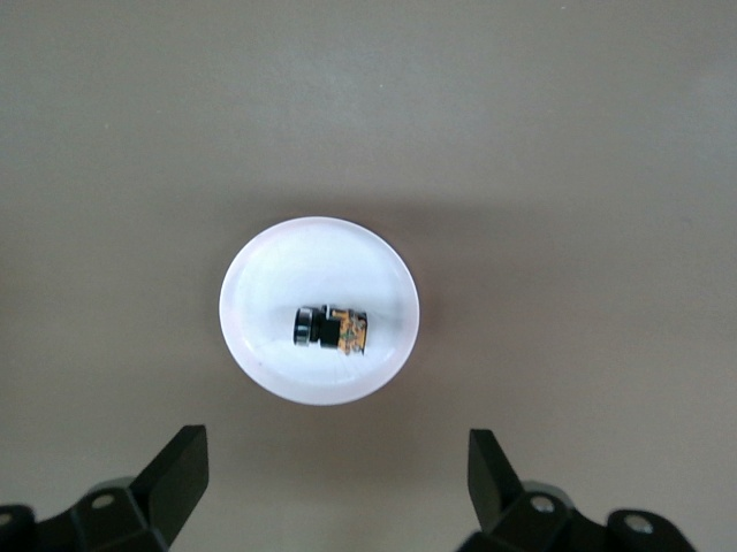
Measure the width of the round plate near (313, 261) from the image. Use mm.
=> 183 mm.
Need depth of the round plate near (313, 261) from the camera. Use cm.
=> 41.3 cm.
